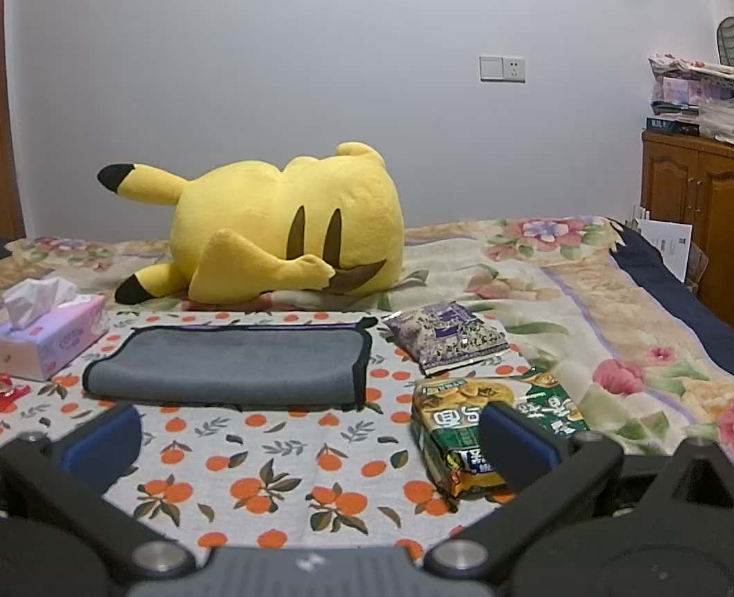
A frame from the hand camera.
Check whether the distance from the camera to pixel [619, 86] exceeds 4 metres. Write 1 for yes and 0 for no.
0
Which is closer to where the photo was taken from, pixel [248, 398] or pixel [661, 7]?
Pixel [248, 398].
Of pixel [494, 70] and pixel [271, 384], which lies nearer to the camera?
Pixel [271, 384].
Tell me the distance from the viewpoint to pixel [54, 36].
1.57 metres.
Are the camera and pixel [160, 98] less than 1.3 metres apart? Write 1 for yes and 0 for no.
0
